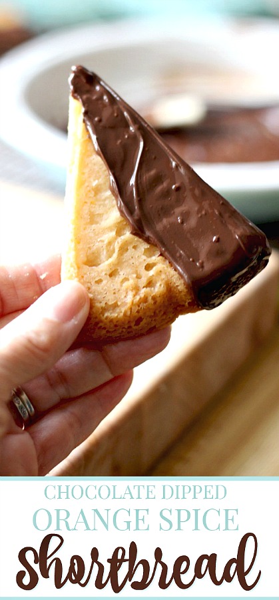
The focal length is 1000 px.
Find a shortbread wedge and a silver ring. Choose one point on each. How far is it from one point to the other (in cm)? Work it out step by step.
Shortbread wedge: pixel (143, 223), depth: about 36.4 cm
Silver ring: pixel (22, 405), depth: about 39.5 cm
Gap across the image: about 8.4 cm
Depth gap = 39.5 - 36.4 = 3.1 cm
Straight-line distance = sqrt(gap across the image^2 + depth gap^2) = sqrt(8.4^2 + 3.1^2) = 9.0 cm
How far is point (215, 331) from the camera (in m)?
0.470
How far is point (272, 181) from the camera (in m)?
0.508
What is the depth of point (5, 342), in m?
0.348
